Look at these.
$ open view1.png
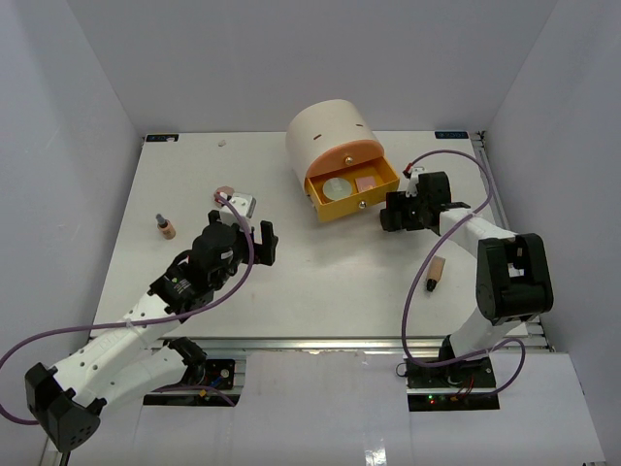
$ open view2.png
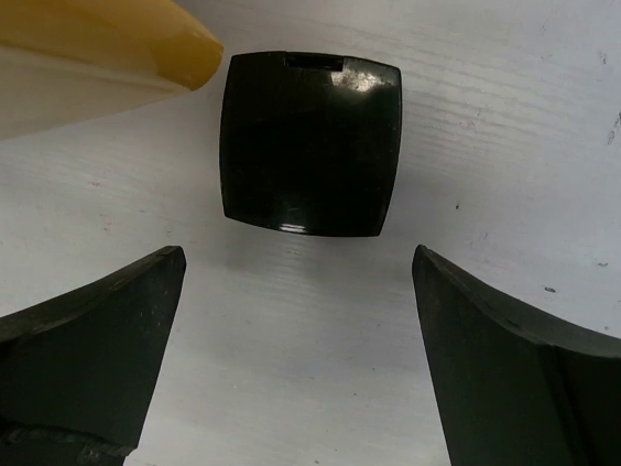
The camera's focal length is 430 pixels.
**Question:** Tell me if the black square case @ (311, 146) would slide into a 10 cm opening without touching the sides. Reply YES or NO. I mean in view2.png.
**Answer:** YES

